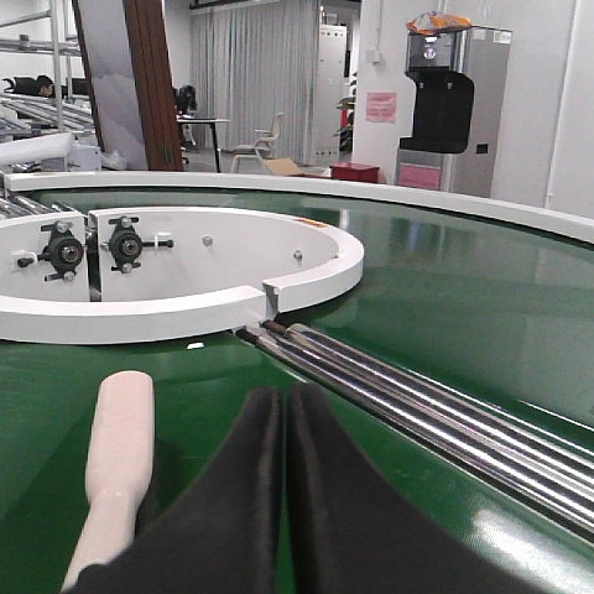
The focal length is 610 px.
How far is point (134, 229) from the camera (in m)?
1.141
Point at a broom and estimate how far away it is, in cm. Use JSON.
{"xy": [120, 452], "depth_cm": 35.6}
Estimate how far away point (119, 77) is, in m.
2.120
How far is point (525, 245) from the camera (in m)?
1.148
